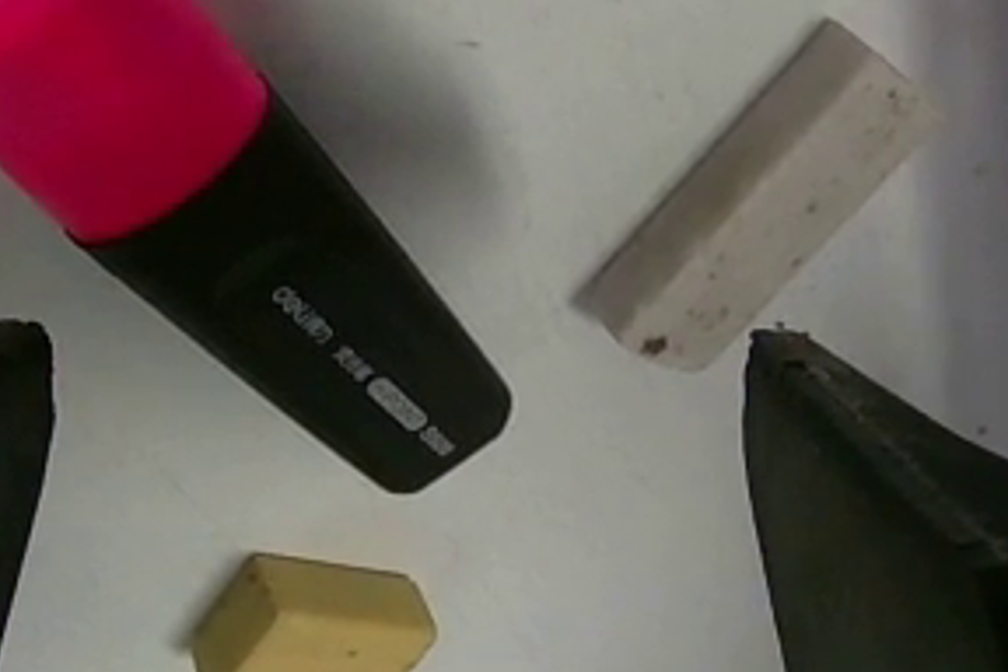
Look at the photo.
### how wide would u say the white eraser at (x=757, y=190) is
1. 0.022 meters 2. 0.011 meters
1

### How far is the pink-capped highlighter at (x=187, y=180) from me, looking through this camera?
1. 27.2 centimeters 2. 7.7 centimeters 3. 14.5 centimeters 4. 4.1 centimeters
3

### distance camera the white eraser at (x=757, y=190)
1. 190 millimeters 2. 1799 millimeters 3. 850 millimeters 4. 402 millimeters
1

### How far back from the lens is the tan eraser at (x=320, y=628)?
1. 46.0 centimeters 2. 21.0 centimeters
2

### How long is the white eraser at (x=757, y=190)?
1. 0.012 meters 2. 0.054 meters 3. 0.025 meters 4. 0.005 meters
2

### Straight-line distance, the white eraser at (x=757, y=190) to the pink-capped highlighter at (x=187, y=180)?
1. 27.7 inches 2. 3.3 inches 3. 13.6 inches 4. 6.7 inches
2

